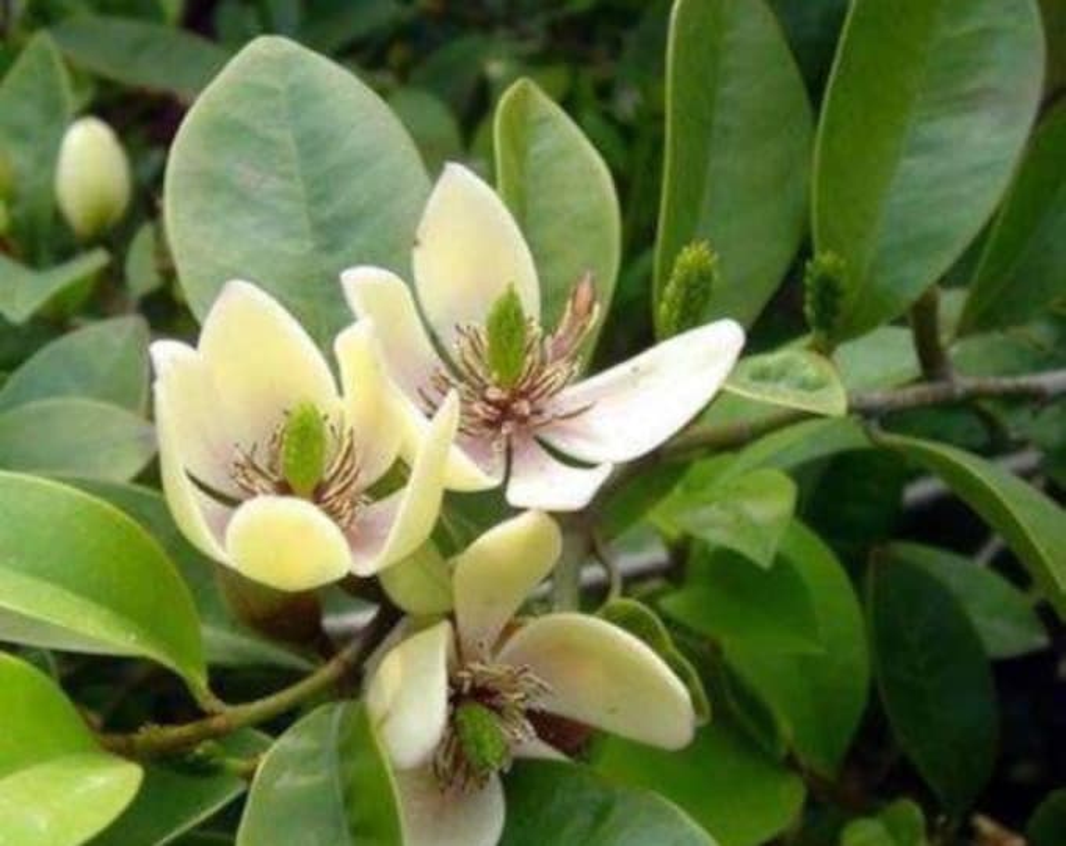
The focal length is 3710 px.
Taking depth into account, what's the distance between the flower center @ column 514, row 367 and the green pistil cone @ column 507, row 339?
0.004 metres
Depth of the green pistil cone @ column 507, row 339 from the viewer?
A) 0.241 metres
B) 0.091 metres
C) 0.148 metres
D) 0.391 metres
D) 0.391 metres
What's the length of the vector from point column 546, row 455 to the curved petal @ column 604, row 679?
A) 0.029 metres
B) 0.047 metres
C) 0.077 metres
D) 0.018 metres
A) 0.029 metres
